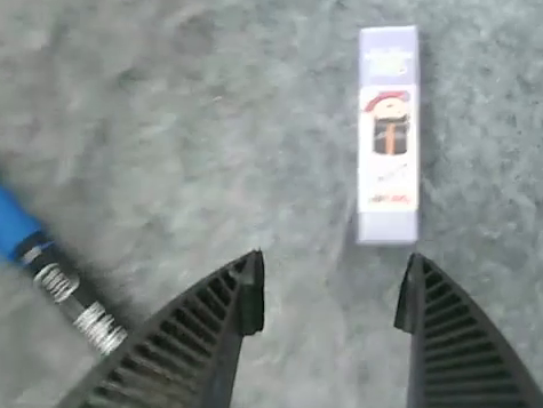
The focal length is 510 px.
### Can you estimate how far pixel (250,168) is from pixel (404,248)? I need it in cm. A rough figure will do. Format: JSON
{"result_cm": 7}

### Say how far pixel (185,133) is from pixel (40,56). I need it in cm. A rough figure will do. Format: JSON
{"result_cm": 8}

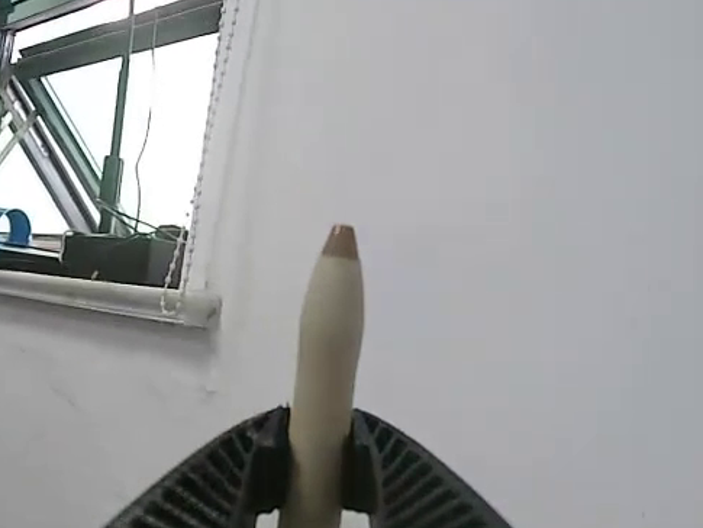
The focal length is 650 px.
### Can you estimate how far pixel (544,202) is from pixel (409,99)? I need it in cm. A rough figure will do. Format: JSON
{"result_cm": 15}

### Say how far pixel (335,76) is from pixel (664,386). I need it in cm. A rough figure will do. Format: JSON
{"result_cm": 37}

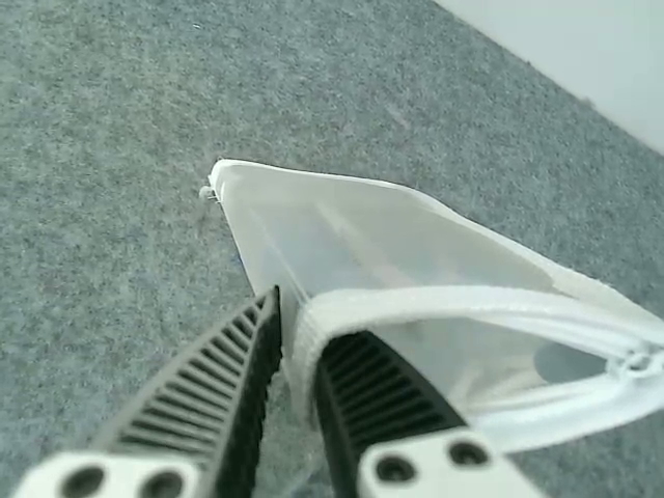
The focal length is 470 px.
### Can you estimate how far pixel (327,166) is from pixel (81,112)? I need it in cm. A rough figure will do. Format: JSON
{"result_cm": 14}

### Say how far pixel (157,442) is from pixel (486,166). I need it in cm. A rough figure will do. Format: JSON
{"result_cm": 31}

